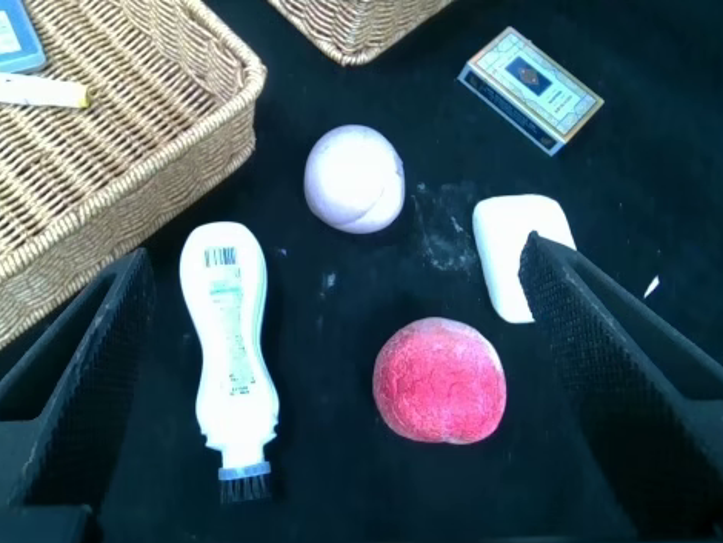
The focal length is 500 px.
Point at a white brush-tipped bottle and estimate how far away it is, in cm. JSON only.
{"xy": [222, 260], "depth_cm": 27.4}
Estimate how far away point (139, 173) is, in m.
0.25
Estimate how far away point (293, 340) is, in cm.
30.1
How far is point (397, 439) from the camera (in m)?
0.29
